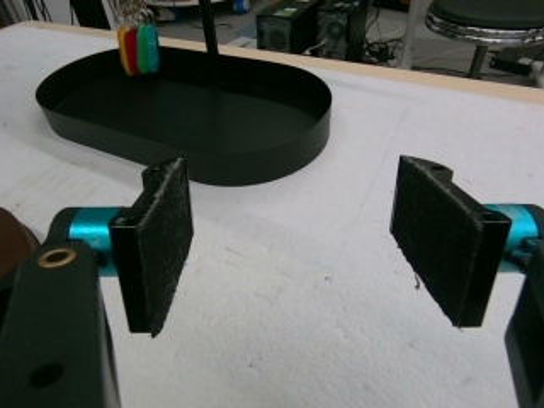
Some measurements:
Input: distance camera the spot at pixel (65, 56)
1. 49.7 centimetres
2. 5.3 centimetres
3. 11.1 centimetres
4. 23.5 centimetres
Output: 1
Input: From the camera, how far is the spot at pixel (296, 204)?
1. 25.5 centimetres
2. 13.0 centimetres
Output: 1
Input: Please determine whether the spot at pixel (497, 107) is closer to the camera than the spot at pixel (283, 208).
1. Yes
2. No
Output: 2
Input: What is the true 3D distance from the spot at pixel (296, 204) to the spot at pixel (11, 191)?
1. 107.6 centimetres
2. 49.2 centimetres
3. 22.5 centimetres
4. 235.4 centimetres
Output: 3
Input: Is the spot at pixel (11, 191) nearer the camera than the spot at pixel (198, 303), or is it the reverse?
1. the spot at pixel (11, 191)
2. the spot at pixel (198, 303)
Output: 2
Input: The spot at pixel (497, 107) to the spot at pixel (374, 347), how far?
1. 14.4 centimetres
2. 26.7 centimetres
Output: 2
